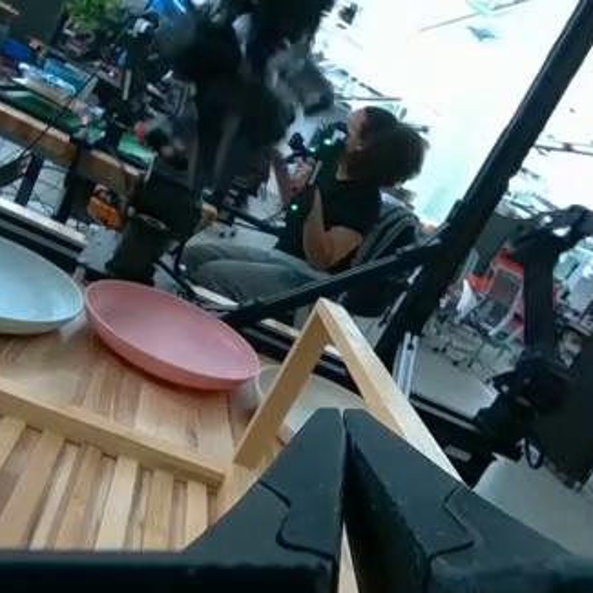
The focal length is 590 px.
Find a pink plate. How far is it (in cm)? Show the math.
Position in the image: (163, 334)
Edges: (85, 295), (248, 377)
Size in the image = √((248 - 85)² + (377 - 295)²) = 182 px
Actual size ≈ 19.1 cm
Depth = focal length · actual size / size in the image = 590 · 19.1 / 182 = 61.9 cm
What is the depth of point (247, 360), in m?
0.66
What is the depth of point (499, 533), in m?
0.06
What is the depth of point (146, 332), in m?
0.66
